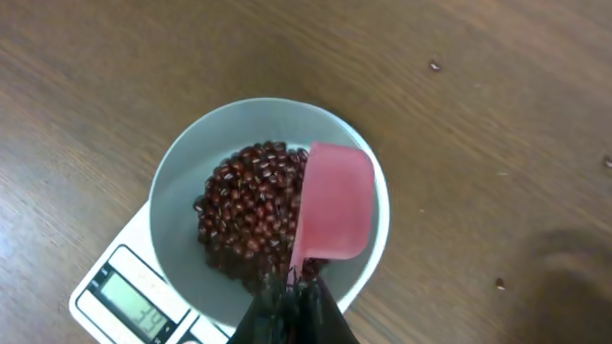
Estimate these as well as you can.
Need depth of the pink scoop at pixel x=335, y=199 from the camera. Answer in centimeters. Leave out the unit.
11.4
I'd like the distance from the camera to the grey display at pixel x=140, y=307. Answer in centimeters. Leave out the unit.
22.1
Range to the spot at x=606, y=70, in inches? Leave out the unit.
11.1
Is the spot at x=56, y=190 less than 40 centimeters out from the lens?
yes
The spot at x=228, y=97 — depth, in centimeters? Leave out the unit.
27.3
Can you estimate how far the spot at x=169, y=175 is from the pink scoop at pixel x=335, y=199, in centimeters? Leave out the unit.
10.5
